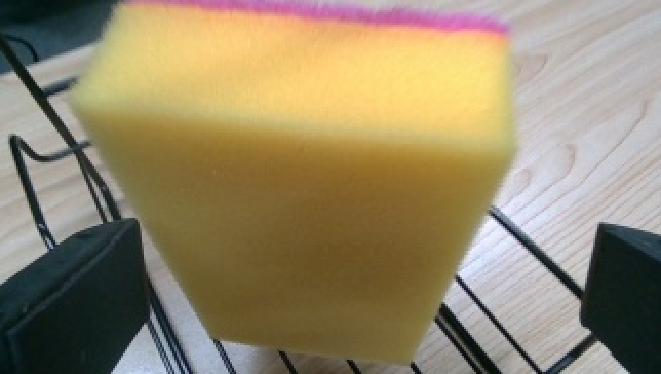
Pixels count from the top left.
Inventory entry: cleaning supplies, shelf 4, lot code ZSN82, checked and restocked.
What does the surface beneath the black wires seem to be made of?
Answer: It seems to be made of light wood or a wood-look laminate.
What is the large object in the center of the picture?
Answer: A yellow sponge
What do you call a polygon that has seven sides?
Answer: A heptagon
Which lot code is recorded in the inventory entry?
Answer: The recorded lot code is ZSN82.
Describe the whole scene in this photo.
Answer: A yellow sponge with a pink layer along its top edge stands in a black wire rack. The rack rests on a light surface with a wood grain. Two dark gripper fingers show at the lower left and right edges.
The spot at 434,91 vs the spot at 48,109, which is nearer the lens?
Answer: the spot at 434,91
